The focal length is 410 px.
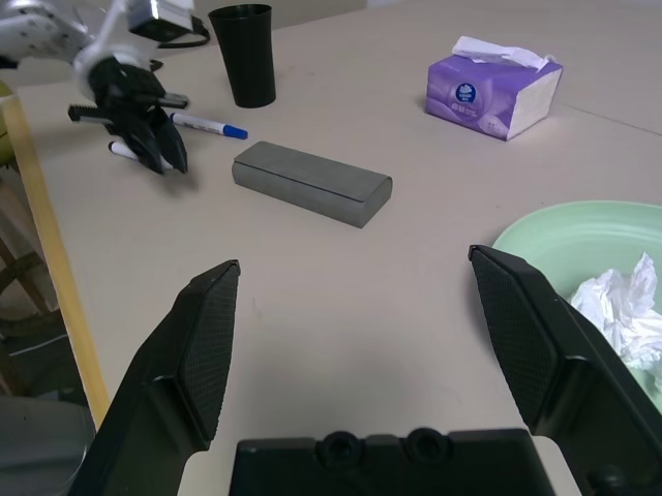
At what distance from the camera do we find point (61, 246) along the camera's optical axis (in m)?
0.373

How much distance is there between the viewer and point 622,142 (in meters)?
0.451

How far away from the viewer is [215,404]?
9.9cm

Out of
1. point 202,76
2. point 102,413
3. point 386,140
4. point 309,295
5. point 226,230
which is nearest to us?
point 102,413

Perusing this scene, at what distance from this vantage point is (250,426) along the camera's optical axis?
237mm

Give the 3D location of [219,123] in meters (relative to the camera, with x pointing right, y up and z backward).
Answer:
(-0.140, 0.162, -0.526)

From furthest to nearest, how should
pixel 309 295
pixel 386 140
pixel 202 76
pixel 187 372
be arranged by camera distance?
pixel 202 76
pixel 386 140
pixel 309 295
pixel 187 372

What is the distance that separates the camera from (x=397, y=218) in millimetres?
375

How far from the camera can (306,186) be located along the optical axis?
0.383m

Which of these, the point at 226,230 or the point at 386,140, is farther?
the point at 386,140

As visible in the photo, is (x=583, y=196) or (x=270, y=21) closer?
(x=583, y=196)

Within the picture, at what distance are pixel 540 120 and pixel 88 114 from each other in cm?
50.6

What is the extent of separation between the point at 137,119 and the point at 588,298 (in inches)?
15.04

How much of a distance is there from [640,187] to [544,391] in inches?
16.02

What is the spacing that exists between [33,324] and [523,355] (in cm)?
141.4

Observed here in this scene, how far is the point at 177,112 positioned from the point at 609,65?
25.97 inches

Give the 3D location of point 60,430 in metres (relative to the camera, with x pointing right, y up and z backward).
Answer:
(-0.254, -0.174, -0.383)

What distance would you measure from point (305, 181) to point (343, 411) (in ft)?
0.714

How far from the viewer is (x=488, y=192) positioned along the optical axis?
0.395m

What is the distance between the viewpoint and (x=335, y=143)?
490 mm

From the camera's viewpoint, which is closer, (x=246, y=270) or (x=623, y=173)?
(x=246, y=270)

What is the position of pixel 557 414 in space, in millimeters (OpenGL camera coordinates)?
(46, -34, -81)

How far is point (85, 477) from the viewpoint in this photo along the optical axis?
6.4 centimetres
